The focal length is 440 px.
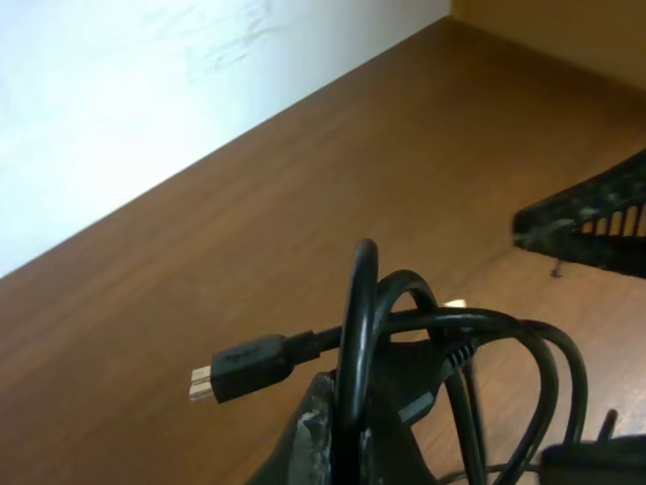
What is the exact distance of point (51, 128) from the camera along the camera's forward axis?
1.661 feet

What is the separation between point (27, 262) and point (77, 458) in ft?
0.899

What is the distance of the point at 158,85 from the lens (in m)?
0.558

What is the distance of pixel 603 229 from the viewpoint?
148 millimetres

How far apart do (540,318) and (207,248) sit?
39.7 cm

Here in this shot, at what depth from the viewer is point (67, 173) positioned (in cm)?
54.6

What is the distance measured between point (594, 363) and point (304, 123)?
512mm

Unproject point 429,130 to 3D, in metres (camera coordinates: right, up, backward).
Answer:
(0.164, 0.171, -0.654)

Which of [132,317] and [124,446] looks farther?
[132,317]

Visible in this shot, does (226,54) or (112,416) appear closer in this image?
(112,416)

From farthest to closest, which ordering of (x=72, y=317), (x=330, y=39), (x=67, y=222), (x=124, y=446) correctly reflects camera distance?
1. (x=330, y=39)
2. (x=67, y=222)
3. (x=72, y=317)
4. (x=124, y=446)

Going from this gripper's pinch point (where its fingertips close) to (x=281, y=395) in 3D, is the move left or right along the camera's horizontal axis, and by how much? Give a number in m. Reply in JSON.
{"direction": "left", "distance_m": 0.046}

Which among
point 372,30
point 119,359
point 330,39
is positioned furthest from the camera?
point 372,30

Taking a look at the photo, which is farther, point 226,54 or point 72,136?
point 226,54

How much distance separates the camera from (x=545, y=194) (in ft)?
1.814

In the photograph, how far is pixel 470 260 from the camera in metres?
0.502

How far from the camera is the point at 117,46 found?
1.652 feet

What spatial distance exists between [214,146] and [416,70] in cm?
37.2

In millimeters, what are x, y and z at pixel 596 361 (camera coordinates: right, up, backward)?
(274, -119, -414)

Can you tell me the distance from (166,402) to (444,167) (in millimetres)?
447

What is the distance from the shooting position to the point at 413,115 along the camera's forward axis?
0.679 m

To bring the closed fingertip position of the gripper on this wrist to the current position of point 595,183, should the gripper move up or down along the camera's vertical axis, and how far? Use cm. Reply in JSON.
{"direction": "up", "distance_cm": 5.4}

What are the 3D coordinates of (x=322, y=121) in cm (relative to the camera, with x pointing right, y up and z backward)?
(0.0, 19.0, -69.1)

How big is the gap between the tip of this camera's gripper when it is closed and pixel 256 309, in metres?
0.410

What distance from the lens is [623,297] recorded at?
0.452 metres

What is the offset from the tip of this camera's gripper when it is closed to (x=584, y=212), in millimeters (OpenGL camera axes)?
(83, 44, -48)

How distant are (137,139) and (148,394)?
12.56 inches
